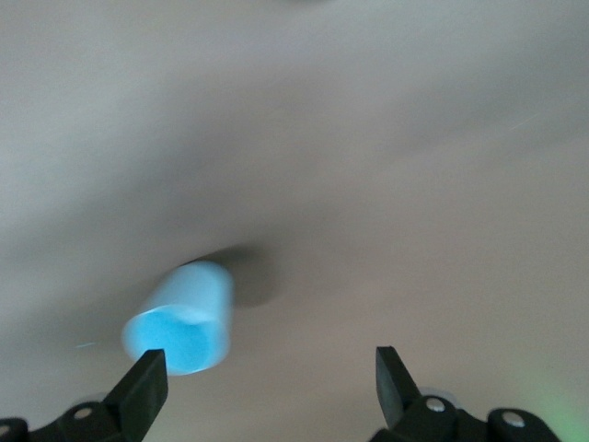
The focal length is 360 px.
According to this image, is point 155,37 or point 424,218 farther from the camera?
point 424,218

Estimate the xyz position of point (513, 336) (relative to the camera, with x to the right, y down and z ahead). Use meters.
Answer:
(0.243, 0.128, 0.397)

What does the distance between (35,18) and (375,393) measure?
50.4cm

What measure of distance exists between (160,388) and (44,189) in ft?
0.887

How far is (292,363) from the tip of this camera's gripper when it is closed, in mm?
282

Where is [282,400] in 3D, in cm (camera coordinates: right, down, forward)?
(-1.9, 22.8, 45.4)

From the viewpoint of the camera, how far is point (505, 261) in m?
0.352

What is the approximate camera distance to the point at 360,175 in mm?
315

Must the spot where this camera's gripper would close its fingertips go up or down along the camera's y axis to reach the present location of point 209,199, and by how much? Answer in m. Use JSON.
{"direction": "up", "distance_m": 0.081}

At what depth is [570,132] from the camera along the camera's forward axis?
0.963 ft

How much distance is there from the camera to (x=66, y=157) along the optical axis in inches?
12.23

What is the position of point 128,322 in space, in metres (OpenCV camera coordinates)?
(-0.187, 0.112, 0.394)

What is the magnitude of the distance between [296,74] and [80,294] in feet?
1.035

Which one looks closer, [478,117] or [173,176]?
[478,117]

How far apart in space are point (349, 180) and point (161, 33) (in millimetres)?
189

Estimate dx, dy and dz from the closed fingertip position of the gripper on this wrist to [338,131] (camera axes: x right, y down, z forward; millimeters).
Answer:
(46, -136, 134)

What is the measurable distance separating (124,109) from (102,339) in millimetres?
266

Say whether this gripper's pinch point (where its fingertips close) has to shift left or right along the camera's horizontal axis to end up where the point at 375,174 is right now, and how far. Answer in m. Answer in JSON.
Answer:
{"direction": "right", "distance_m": 0.081}

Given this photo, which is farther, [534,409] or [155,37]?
[534,409]

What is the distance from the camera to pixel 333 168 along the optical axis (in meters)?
0.313

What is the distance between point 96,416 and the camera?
0.333ft

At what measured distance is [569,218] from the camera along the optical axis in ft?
1.081

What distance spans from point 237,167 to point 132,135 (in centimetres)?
9.2

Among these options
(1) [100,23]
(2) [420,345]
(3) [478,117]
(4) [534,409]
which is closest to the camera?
(1) [100,23]

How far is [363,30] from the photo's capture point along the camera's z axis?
264 millimetres

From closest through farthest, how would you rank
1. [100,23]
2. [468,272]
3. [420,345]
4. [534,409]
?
[100,23] < [468,272] < [420,345] < [534,409]

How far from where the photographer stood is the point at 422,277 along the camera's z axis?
1.192 ft
